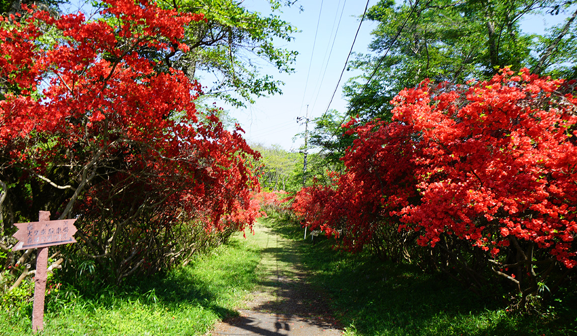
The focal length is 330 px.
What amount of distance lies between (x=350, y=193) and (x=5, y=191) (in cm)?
651

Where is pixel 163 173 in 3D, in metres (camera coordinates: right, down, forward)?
(-2.22, 0.10, 5.91)

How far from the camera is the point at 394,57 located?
13.3 metres

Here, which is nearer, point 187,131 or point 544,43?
point 187,131

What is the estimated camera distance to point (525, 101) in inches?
172

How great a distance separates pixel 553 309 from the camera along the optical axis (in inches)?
193

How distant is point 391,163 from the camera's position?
616cm

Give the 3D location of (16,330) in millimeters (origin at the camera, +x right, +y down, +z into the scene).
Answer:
(-3270, 1958, 4001)

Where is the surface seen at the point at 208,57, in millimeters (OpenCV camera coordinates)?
(-2281, -3162, 9546)

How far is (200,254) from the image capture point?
11.2m

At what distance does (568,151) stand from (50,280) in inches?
277

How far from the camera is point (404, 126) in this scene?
19.1 feet

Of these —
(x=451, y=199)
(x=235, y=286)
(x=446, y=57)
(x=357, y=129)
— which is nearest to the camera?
(x=451, y=199)

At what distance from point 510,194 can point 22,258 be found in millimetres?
6794

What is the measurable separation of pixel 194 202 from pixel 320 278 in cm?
532

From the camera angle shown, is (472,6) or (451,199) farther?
(472,6)

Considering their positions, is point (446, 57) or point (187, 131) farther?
point (446, 57)

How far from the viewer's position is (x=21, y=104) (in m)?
4.44

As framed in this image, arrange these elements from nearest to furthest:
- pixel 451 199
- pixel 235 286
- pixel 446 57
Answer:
pixel 451 199 → pixel 235 286 → pixel 446 57

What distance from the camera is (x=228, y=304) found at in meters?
7.04

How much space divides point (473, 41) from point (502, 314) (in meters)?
9.17

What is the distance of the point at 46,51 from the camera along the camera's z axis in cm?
521

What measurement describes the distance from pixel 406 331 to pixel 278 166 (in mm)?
39563
